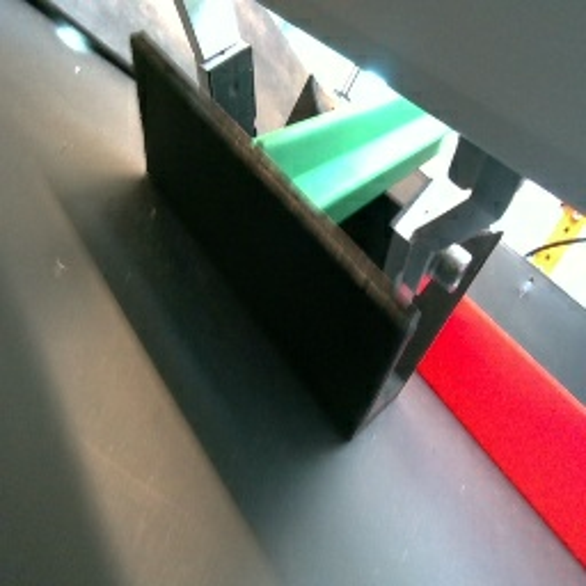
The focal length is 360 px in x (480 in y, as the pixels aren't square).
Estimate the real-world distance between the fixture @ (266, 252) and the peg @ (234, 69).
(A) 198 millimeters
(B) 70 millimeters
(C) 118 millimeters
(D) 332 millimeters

(B) 70 millimeters

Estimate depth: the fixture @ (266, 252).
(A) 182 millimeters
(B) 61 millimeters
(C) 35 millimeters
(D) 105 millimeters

(D) 105 millimeters

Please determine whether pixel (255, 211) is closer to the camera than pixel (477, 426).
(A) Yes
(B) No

(A) Yes

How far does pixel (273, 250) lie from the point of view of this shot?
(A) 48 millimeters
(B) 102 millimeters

(B) 102 millimeters

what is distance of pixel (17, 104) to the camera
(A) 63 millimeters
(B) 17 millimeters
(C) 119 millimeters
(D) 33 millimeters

(C) 119 millimeters

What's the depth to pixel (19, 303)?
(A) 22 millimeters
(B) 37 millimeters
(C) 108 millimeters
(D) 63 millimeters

(D) 63 millimeters

